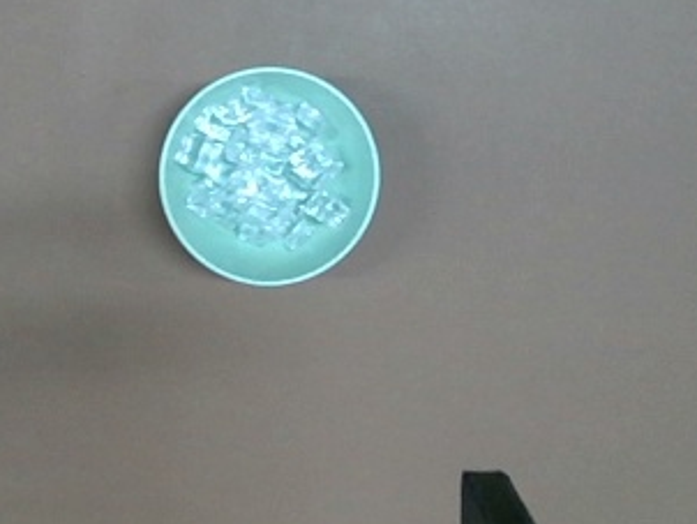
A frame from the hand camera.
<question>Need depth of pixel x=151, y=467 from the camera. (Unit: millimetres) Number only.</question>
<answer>627</answer>
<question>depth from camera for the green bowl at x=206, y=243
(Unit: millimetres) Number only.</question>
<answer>563</answer>
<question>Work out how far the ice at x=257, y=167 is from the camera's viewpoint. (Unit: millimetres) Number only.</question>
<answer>568</answer>
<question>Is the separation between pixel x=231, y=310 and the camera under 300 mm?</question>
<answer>no</answer>
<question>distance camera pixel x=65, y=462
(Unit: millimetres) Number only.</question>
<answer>618</answer>
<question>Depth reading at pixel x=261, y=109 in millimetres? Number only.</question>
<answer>558</answer>
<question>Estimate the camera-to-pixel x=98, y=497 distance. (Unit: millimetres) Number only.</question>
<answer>626</answer>
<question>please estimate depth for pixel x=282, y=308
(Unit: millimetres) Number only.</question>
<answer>615</answer>
